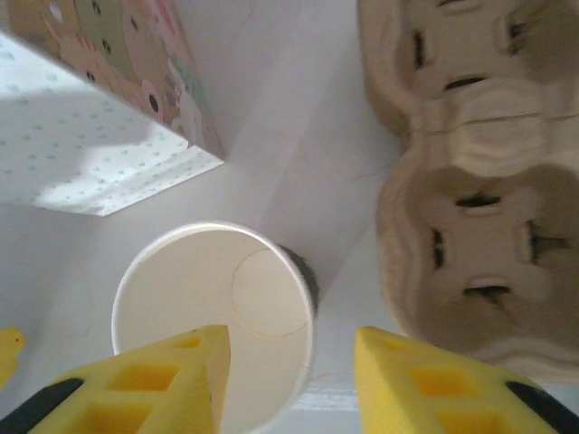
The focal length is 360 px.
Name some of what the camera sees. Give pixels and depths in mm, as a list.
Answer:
- cardboard carrier (470,253): 185 mm

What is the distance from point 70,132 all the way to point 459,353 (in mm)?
197

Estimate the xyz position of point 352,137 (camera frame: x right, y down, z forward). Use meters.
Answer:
(0.044, -0.054, 0.242)

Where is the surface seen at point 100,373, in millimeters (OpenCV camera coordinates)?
(-35, 30, 66)

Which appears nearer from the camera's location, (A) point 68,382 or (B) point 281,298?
(A) point 68,382

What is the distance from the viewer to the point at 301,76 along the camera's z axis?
253 millimetres

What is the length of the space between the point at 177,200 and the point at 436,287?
187mm

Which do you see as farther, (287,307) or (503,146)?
(287,307)

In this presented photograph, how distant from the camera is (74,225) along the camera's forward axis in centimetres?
28.7

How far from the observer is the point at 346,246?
238mm

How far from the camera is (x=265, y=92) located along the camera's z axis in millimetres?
258

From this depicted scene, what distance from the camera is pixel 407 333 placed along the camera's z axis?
0.503 ft

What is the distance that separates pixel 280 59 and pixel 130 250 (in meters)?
0.183

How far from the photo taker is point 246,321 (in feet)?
0.819

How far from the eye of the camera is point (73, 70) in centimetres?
12.3

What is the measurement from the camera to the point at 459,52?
0.188 meters

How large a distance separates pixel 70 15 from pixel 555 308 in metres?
0.239
